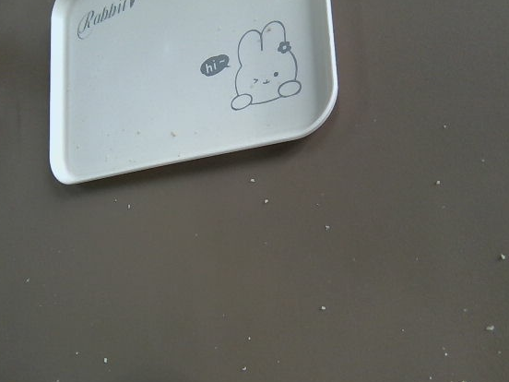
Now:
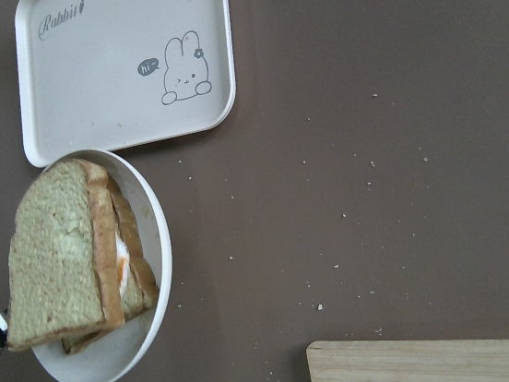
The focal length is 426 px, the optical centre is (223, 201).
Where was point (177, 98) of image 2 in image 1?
[252, 101]
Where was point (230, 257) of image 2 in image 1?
[323, 307]
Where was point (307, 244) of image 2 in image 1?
[442, 294]
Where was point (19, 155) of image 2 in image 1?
[44, 170]
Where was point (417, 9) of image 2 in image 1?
out of view
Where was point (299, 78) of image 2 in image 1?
[430, 75]
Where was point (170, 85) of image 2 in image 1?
[243, 86]
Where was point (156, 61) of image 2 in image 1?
[225, 58]
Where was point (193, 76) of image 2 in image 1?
[275, 74]
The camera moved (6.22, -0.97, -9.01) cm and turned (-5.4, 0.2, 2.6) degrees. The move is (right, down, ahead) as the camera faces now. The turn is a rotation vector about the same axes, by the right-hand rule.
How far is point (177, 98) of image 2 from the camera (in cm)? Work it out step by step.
In image 1: (252, 101)
Lens distortion: small
Corrected for the turn = (252, 101) rotated by (5.4, -0.2, -2.6) degrees = (246, 56)
Shift in x = 246 - 177 = 69 px
Pixels from centre = 246 - 223 = 23 px
Depth = (focal length * move right - pixels from centre * move ahead) / shift = (426 * 6.22 - 23 * (-9.01)) / 69 = (2649.72 - (-207.23)) / 69 = 2856.95 / 69 = 41.4 cm
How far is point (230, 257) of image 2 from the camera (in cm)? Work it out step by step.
In image 1: (323, 307)
Lens distortion: small
Corrected for the turn = (323, 307) rotated by (5.4, -0.2, -2.6) degrees = (323, 261)
Shift in x = 323 - 230 = 93 px
Pixels from centre = 323 - 223 = 100 px
Depth = (focal length * move right - pixels from centre * move ahead) / shift = (426 * 6.22 - 100 * (-9.01)) / 93 = (2649.72 - (-901)) / 93 = 3550.72 / 93 = 38.2 cm
